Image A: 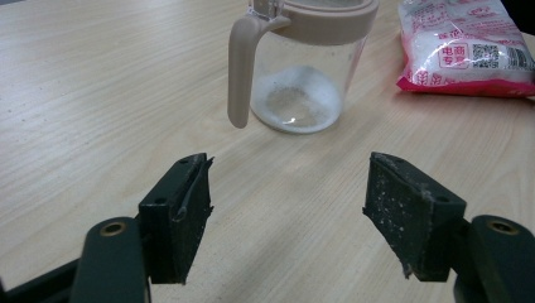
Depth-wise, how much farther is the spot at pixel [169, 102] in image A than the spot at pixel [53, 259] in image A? About 9.1 cm.
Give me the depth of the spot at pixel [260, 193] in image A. About 17.4 cm.
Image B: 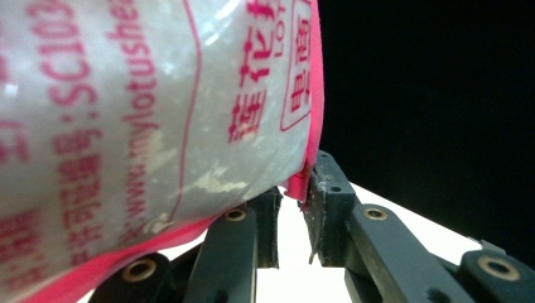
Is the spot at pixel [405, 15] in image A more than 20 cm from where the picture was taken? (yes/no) Yes.
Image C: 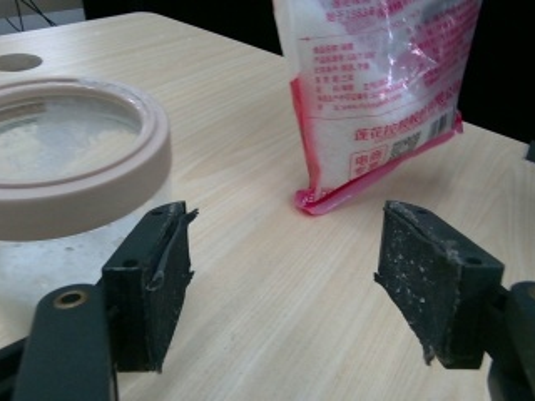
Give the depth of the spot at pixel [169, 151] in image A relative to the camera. About 19.2 cm.
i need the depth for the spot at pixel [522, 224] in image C About 26.8 cm.
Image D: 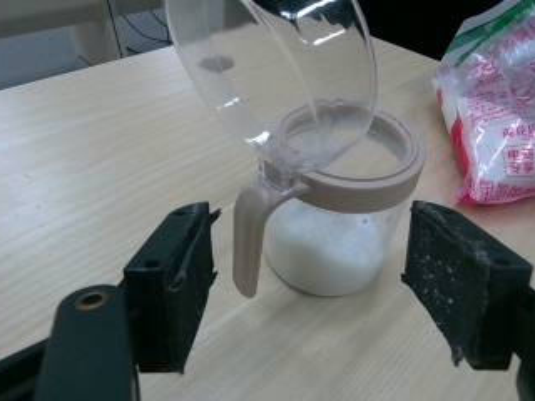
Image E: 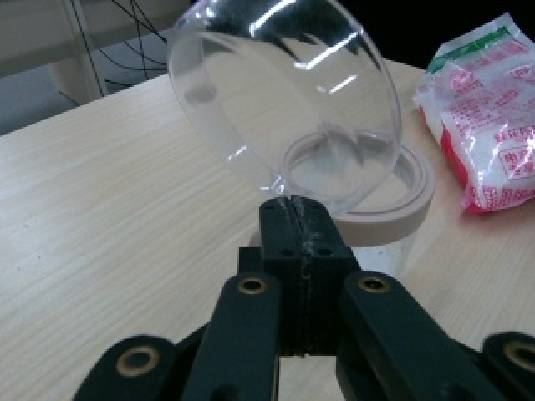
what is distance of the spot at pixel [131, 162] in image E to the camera About 34.1 cm.
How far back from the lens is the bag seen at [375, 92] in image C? About 21.4 cm.
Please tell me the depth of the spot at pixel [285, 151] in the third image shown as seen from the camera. About 29.9 cm.
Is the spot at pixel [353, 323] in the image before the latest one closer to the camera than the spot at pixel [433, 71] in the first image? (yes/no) Yes.
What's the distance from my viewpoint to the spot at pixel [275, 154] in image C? About 29.4 cm.
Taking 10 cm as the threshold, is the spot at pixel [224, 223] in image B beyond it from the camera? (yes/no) No.
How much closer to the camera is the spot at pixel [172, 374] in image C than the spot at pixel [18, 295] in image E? 8.0 cm.
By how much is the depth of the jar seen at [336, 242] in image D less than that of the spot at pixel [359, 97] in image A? 7.0 cm.
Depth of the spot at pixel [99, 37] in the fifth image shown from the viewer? About 144.9 cm.
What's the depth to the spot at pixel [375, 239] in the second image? About 6.6 cm.
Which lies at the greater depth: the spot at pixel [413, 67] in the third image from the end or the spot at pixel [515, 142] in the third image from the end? The spot at pixel [515, 142] in the third image from the end.
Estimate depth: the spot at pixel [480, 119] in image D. About 29.2 cm.
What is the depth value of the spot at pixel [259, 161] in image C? About 28.3 cm.
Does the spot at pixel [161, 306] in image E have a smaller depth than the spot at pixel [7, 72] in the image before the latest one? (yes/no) Yes.
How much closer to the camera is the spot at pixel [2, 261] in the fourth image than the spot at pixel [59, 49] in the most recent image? 114.1 cm.
